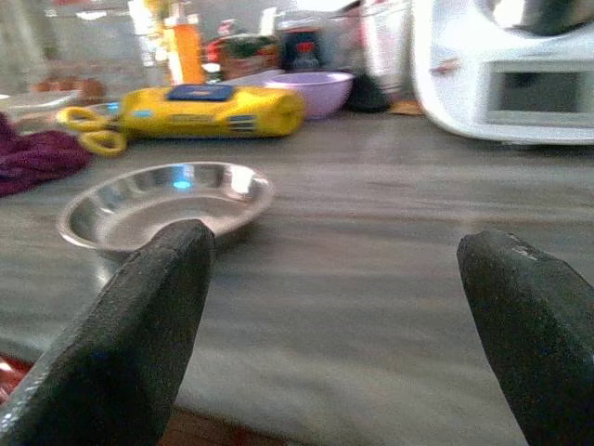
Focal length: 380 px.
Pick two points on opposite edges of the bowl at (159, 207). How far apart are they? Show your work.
Physical span ≈ 15.3 cm
Opposite edges: (59, 231), (269, 182)
Span in the image = √((269 − 59)² + (231 − 182)²) = 216 px
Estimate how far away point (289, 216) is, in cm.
32.2
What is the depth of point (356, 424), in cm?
15.9
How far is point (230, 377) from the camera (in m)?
0.182
